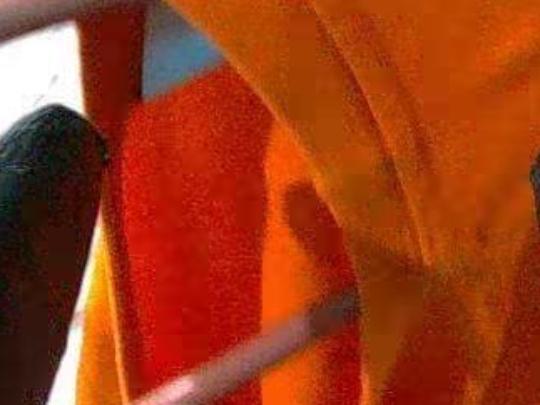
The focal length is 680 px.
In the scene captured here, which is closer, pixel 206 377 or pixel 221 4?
pixel 221 4

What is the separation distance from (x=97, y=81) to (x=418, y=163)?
5.6 cm

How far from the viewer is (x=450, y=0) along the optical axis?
11.0 centimetres

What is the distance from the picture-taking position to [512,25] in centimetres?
11.4

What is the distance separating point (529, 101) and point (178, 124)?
6.2cm

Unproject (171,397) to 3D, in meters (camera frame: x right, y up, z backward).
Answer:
(-0.020, -0.039, -0.139)

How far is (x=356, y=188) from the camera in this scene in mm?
110

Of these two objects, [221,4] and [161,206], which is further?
[161,206]

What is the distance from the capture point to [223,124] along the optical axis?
0.400ft

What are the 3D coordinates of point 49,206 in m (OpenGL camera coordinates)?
(-0.027, 0.000, -0.082)

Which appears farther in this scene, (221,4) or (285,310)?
(285,310)

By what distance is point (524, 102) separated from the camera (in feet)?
0.388

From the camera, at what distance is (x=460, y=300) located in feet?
0.408

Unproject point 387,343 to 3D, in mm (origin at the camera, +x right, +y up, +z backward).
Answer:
(21, -26, -127)

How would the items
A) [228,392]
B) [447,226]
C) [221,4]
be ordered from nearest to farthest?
[221,4] → [447,226] → [228,392]

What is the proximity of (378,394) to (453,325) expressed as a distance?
0.019 m

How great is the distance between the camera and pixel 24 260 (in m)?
0.074

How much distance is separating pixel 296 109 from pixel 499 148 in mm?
39

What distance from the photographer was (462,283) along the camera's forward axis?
0.123m

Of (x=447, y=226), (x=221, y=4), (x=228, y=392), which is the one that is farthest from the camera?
(x=228, y=392)

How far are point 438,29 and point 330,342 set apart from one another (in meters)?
0.063

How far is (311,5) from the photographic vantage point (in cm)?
10.0
